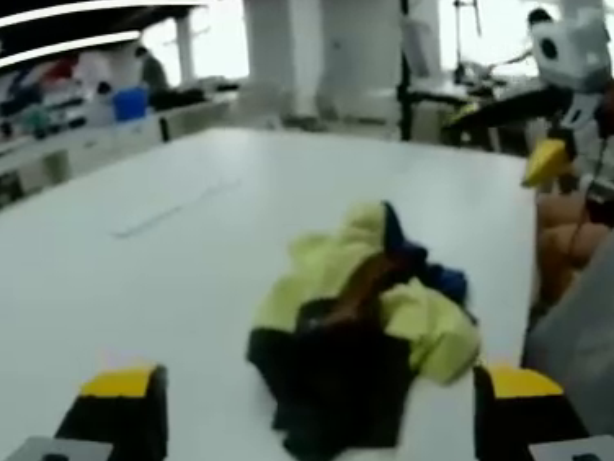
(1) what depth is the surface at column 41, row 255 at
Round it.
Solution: about 47 centimetres
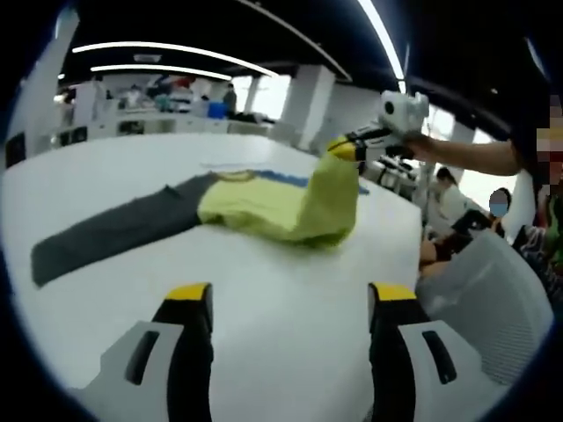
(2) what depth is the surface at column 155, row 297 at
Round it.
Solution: about 13 centimetres
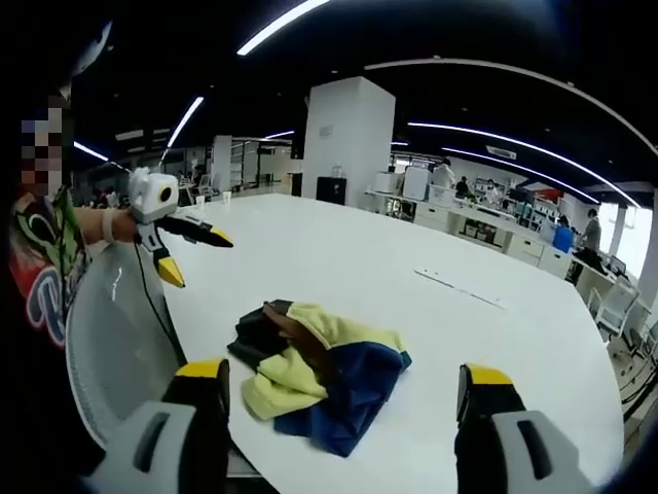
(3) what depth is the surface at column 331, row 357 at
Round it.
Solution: about 22 centimetres
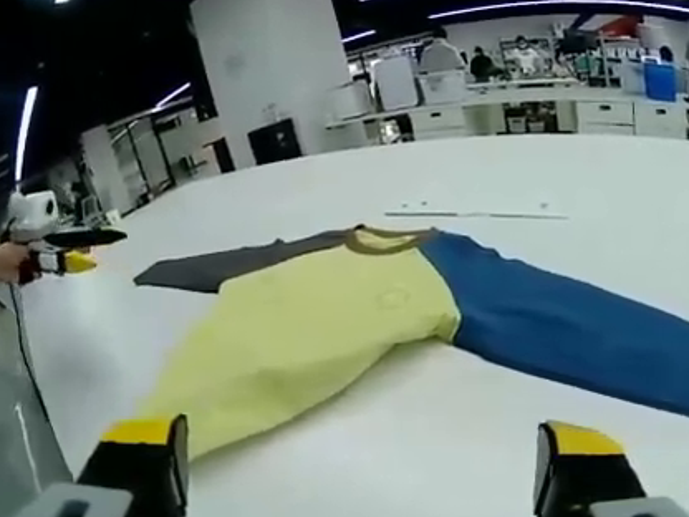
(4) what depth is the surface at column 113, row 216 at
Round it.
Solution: about 135 centimetres
